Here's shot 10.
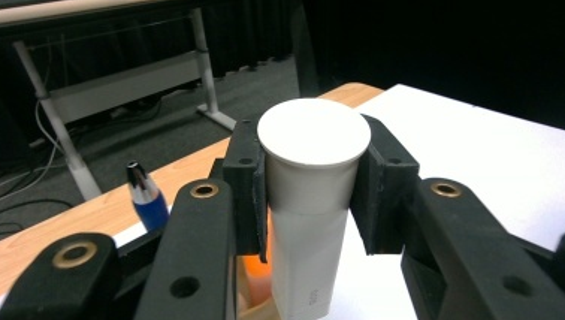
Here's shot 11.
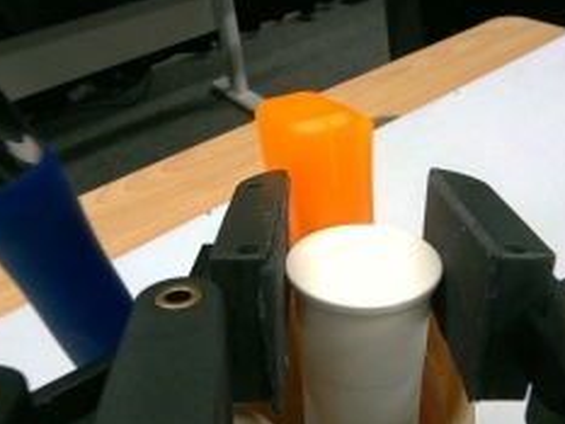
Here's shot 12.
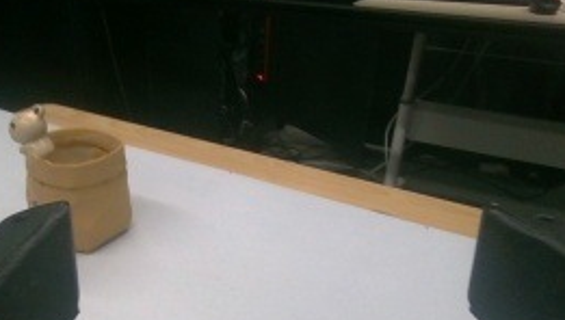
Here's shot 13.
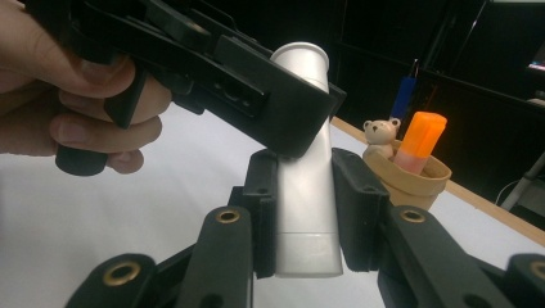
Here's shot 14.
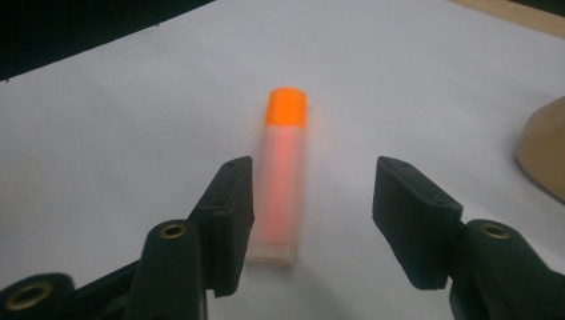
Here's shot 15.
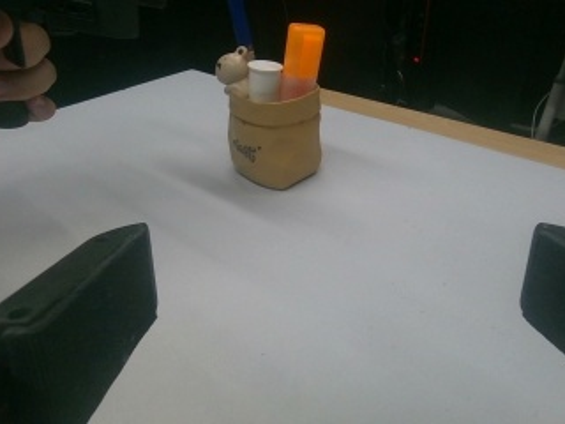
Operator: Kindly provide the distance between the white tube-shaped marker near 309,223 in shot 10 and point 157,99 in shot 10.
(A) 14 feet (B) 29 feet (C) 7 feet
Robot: C
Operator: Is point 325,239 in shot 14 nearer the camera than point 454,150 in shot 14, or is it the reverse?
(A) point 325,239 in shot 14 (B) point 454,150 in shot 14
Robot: A
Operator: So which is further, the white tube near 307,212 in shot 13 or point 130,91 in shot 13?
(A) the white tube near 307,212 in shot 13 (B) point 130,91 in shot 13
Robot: B
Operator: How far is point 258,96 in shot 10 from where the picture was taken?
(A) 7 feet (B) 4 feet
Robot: A
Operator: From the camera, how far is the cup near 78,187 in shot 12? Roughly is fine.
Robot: 1 foot.
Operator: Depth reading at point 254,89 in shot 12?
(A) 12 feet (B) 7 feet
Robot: B
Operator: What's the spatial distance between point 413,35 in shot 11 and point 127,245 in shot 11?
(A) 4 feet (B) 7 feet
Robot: A
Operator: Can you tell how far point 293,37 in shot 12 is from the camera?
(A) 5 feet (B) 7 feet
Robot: B
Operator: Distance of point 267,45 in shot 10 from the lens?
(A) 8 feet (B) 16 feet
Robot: A
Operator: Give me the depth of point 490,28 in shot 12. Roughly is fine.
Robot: 4 feet.
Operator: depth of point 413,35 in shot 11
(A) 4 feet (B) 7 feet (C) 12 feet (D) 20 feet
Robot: A
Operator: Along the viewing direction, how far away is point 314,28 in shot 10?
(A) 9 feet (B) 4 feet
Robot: B
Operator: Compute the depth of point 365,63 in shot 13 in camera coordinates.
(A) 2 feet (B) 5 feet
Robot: B
